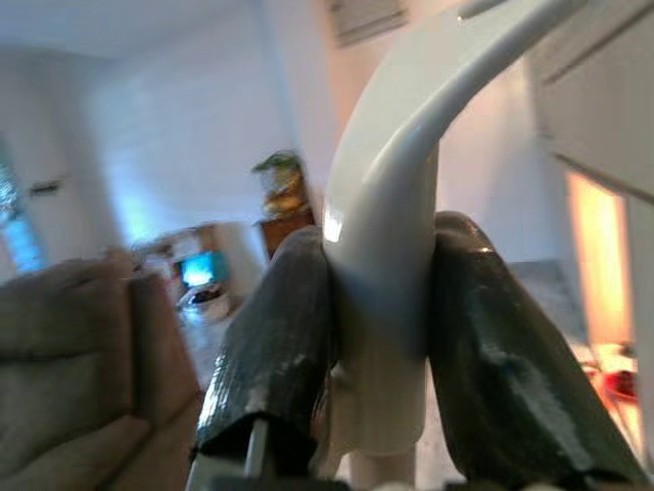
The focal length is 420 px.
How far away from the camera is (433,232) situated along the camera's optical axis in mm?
73

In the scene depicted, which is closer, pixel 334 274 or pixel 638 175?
pixel 334 274

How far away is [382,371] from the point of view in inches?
3.34

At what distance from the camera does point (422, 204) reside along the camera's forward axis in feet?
0.23

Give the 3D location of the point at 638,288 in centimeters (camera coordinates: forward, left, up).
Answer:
(94.1, -70.2, -11.6)

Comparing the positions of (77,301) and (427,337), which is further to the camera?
(77,301)

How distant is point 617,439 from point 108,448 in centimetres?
105.3

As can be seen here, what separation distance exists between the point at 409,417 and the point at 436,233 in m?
0.05

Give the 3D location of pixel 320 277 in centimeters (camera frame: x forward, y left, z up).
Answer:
(7.0, 0.1, -0.7)

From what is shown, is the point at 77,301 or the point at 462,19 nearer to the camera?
the point at 462,19

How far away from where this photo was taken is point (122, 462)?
0.90m

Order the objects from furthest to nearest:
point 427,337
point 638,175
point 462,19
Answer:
point 638,175 > point 427,337 > point 462,19

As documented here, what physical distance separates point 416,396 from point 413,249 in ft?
0.13

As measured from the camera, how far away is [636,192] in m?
0.88

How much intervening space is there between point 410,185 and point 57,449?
112.7 centimetres

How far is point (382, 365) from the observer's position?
0.08m

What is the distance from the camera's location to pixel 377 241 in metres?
0.07

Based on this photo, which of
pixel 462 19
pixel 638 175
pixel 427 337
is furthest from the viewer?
pixel 638 175

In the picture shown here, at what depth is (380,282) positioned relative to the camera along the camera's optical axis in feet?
0.24

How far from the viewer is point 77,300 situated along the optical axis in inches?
36.93

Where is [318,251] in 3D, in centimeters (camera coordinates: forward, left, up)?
(7.6, 0.2, -0.2)

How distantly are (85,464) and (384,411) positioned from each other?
3.344 feet
